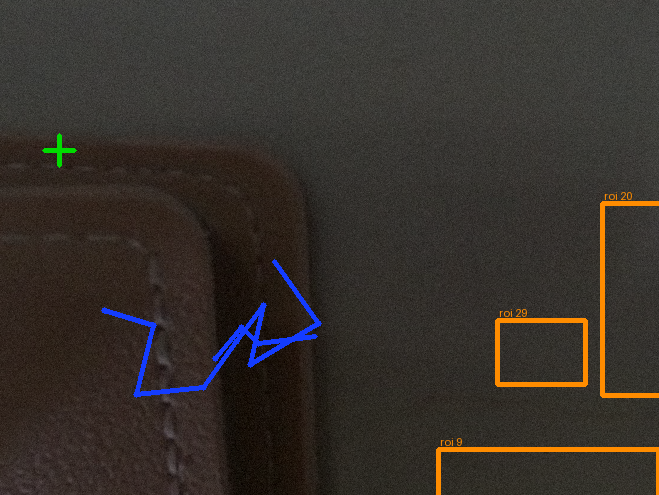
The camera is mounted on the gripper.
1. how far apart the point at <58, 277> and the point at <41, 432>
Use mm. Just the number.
12
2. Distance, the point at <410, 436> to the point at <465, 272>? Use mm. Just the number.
16
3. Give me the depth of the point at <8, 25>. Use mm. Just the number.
79
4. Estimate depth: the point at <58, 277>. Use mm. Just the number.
69
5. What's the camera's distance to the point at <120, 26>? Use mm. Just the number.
77
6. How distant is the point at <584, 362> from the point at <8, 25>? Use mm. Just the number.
54
